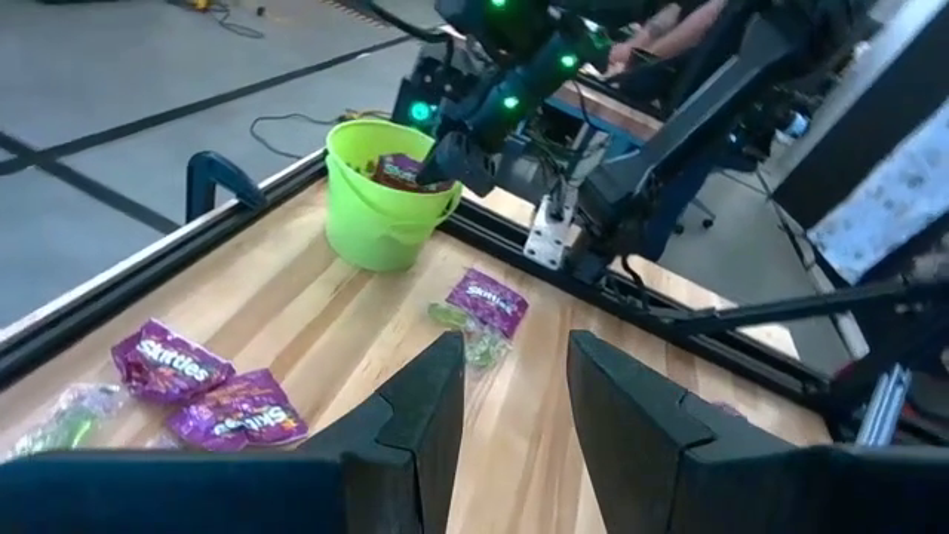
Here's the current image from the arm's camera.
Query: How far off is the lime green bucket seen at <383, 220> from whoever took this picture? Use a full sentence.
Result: The lime green bucket seen at <383, 220> sits 47.5 cm from the camera.
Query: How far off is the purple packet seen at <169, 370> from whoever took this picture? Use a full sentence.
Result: The purple packet seen at <169, 370> sits 35.7 cm from the camera.
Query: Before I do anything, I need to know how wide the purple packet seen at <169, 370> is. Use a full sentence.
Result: For the purple packet seen at <169, 370>, the width is 7.3 cm.
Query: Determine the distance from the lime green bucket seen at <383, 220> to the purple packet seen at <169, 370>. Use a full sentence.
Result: From the lime green bucket seen at <383, 220> to the purple packet seen at <169, 370> it is 22.0 cm.
